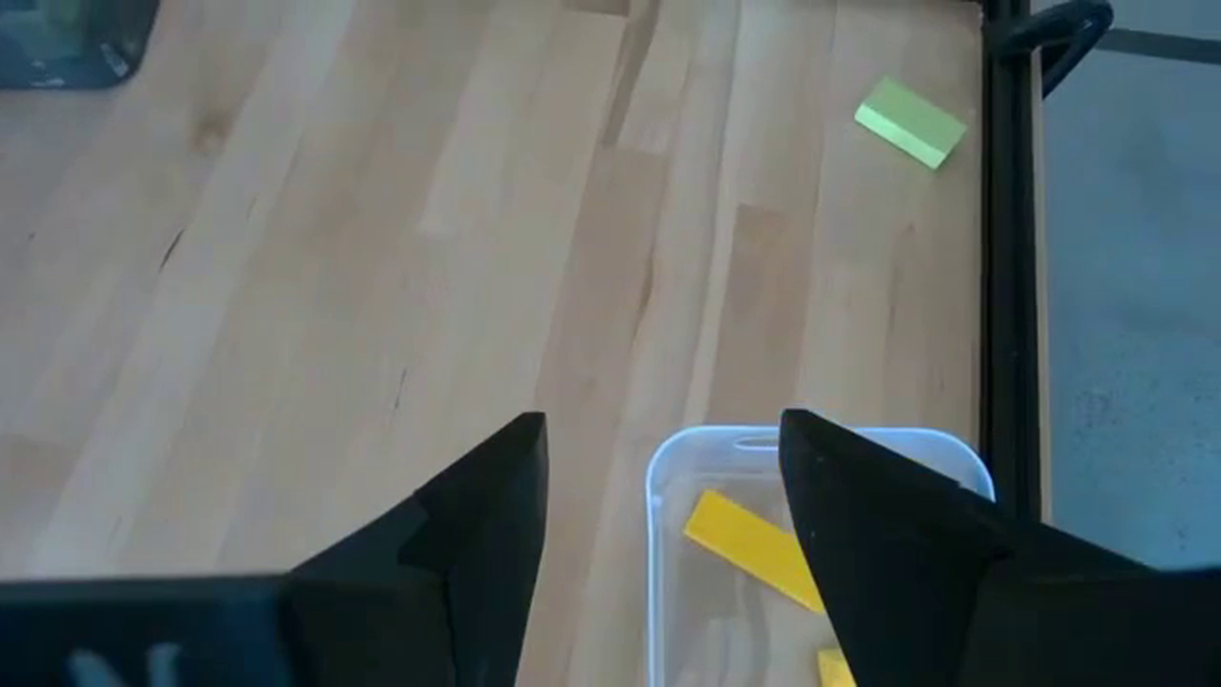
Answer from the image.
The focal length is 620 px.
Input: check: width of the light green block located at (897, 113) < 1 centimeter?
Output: no
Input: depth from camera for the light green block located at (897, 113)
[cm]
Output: 38.3
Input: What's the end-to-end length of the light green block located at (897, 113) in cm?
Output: 6.0
